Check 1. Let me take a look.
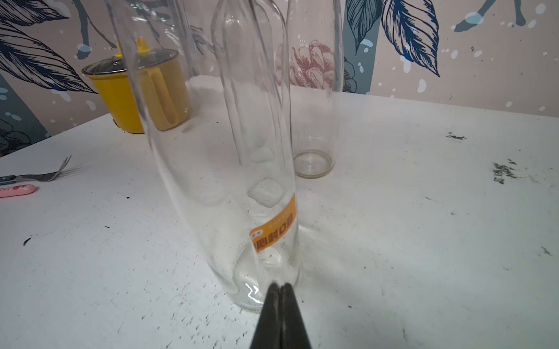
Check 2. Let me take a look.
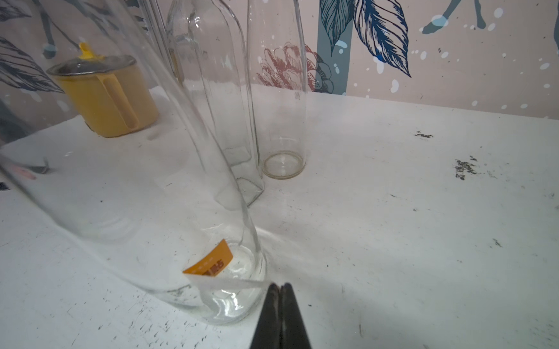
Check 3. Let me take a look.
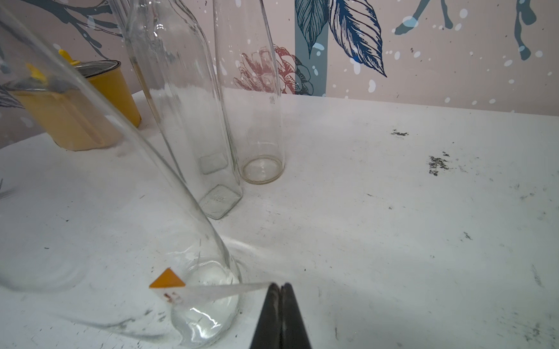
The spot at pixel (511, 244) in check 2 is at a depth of 22.3 centimeters.
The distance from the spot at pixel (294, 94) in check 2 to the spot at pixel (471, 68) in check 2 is 44.7 centimeters.
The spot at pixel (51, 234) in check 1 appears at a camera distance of 27.6 centimeters.
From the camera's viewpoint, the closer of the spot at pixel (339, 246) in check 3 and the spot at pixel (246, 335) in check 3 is the spot at pixel (246, 335) in check 3.
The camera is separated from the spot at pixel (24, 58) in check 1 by 47.5 centimeters.
